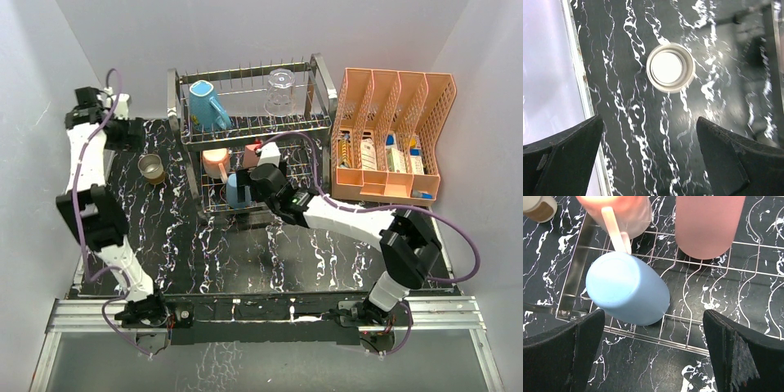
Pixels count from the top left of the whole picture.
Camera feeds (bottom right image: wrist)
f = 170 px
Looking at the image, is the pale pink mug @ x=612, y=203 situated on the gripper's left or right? Left, judging by the image.
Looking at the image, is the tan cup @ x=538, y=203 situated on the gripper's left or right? Left, judging by the image.
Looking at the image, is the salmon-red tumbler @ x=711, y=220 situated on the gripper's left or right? Right, judging by the image.
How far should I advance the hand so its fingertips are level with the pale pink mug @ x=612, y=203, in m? The pale pink mug @ x=612, y=203: 0.122 meters.
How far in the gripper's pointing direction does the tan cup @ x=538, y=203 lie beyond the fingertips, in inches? Roughly 10.4 inches ahead of the tips.
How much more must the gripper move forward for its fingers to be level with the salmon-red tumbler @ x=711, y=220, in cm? That'd be 8.9 centimeters.
